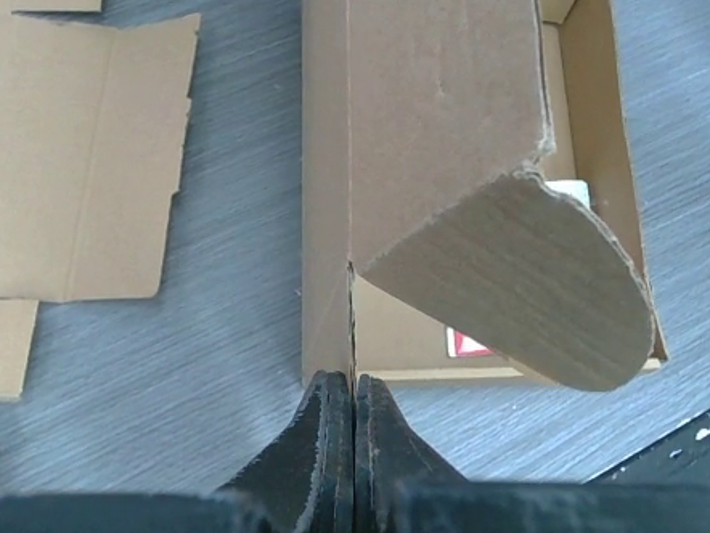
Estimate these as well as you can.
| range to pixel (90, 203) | 14.3 inches |
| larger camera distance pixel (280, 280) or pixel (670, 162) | pixel (670, 162) |
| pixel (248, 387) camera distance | 13.7 inches |
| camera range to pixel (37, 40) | 15.6 inches |
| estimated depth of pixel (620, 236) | 14.6 inches |
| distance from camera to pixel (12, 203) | 14.3 inches |
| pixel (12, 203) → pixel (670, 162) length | 16.4 inches |
